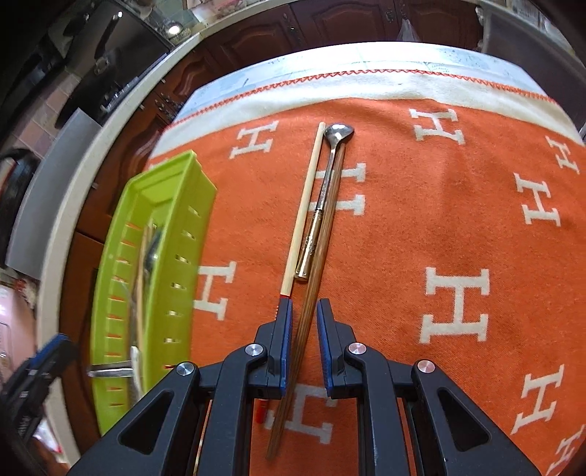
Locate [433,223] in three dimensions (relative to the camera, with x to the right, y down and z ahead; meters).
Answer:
(0.083, -0.018, 0.126)

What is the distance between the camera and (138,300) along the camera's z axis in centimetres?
17.7

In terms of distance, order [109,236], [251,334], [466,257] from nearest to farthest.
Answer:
[466,257] → [251,334] → [109,236]

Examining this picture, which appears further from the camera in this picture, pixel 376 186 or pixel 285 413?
pixel 376 186

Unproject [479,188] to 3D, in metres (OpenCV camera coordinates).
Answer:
(0.128, -0.046, 0.121)

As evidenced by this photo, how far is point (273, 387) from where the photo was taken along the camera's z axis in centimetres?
6.5

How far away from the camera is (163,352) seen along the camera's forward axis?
0.124 m

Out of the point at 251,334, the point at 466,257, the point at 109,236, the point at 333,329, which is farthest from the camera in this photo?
the point at 109,236

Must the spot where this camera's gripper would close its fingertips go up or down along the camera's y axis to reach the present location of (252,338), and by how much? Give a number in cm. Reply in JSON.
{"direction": "down", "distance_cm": 2.1}

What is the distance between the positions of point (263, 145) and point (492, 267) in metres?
0.214

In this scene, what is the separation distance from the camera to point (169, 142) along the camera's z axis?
27.9 centimetres

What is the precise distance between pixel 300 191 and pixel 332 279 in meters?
0.071

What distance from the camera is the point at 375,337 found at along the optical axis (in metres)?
0.117

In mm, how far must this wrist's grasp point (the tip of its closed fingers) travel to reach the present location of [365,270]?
44

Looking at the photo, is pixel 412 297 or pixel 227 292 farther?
pixel 227 292

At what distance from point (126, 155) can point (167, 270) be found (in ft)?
1.417

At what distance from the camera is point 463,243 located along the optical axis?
0.379 ft

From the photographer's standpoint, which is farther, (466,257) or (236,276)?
(236,276)

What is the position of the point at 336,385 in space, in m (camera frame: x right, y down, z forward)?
(0.011, 0.045, 0.065)

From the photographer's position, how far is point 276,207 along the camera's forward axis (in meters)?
0.167

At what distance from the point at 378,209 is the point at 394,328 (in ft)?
0.248

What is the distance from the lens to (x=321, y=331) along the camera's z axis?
0.308 ft

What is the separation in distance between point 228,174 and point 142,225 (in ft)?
0.405

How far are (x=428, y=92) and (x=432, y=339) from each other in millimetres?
226

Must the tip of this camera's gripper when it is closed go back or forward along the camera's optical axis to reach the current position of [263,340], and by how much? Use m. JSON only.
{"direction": "back", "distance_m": 0.042}

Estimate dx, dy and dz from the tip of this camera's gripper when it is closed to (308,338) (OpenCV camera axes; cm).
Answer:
(0.3, 1.6, 0.0)

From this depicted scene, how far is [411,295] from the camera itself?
0.118 m
